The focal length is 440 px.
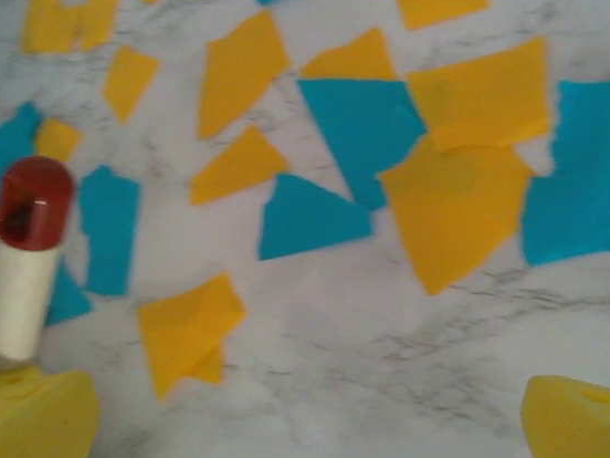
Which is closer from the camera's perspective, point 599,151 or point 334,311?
point 599,151

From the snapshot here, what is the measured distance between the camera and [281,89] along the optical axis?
24.9 centimetres

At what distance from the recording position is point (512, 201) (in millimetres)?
182

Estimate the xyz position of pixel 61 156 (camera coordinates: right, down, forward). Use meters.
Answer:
(-0.188, -0.056, 0.333)

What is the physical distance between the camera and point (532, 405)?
91 millimetres

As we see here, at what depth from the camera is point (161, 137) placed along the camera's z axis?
28.6 centimetres

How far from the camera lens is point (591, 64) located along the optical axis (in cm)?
17.8

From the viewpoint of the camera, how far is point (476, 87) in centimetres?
19.7

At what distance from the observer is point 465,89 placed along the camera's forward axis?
19.9cm

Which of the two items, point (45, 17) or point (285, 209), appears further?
point (45, 17)

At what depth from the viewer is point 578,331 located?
16.4 cm

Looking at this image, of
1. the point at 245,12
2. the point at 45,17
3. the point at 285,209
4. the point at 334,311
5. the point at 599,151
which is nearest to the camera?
the point at 599,151

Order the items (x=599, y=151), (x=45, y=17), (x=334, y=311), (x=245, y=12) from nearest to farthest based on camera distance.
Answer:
(x=599, y=151), (x=334, y=311), (x=245, y=12), (x=45, y=17)

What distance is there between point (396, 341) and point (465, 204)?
0.223 ft

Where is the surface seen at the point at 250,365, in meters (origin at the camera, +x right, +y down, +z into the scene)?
(-0.028, 0.071, 0.226)

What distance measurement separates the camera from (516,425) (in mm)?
168

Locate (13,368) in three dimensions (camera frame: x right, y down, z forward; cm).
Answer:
(-12.5, 6.0, 18.6)

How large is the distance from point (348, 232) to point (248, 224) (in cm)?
6.0

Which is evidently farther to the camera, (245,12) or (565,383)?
(245,12)

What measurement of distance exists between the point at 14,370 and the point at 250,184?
0.141 m

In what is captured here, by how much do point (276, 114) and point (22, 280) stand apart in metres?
0.149

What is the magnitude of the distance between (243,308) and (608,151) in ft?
0.594

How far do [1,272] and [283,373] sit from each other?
12.9 centimetres
